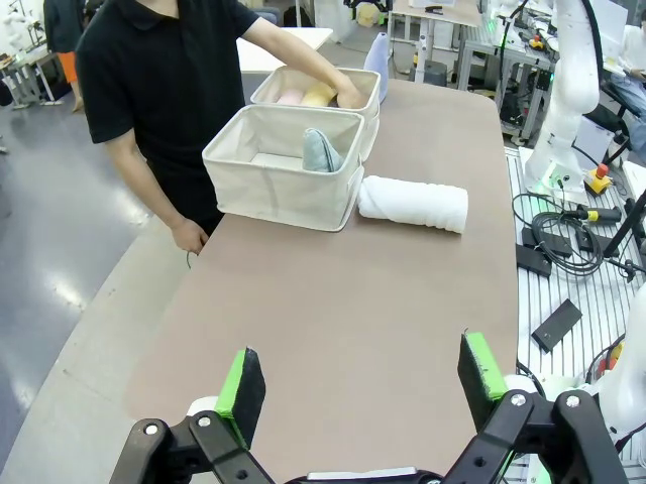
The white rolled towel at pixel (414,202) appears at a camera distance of 659 mm.
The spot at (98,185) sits 2254 mm from the camera.
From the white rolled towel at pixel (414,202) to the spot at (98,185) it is 2399 mm.
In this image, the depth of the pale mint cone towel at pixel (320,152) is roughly 599 mm.
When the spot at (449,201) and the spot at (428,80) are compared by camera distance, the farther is the spot at (428,80).
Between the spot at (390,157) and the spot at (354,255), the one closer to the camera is the spot at (354,255).
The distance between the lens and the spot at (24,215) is 2125 mm.
